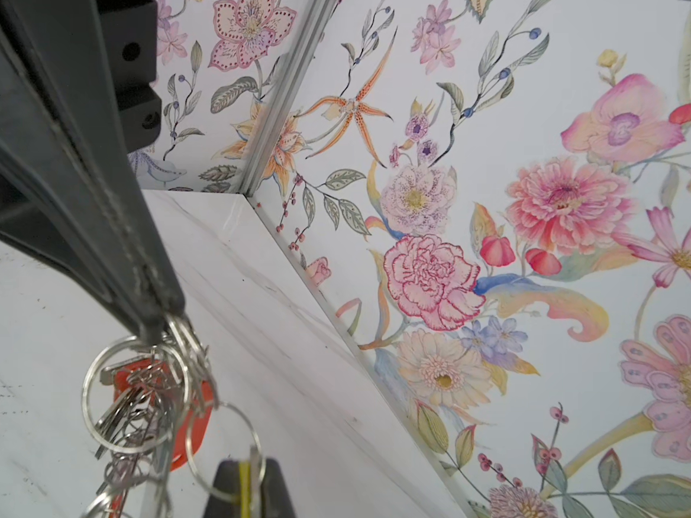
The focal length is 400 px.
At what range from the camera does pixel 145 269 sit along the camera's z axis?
76mm

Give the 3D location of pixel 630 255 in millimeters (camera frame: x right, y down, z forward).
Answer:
(292, -3, 519)

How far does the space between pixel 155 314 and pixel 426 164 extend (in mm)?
620

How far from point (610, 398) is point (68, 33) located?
608 mm

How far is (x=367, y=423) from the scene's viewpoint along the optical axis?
59.5 centimetres

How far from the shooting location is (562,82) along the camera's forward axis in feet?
1.79

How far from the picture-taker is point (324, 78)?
772 millimetres

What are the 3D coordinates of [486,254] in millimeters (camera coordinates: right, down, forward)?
(180, -6, 611)

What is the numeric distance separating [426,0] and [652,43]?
285mm

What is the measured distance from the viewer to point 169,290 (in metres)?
0.08

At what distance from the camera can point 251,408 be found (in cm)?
49.8

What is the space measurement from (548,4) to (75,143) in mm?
614

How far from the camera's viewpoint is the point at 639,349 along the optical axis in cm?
52.0

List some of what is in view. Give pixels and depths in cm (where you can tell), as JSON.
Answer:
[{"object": "red tag", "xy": [196, 438]}, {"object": "yellow-tagged key", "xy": [245, 499], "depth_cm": 7.8}]

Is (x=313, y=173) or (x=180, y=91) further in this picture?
(x=313, y=173)

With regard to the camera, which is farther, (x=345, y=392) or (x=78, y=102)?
(x=345, y=392)

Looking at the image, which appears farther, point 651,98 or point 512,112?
point 512,112

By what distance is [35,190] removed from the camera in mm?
67
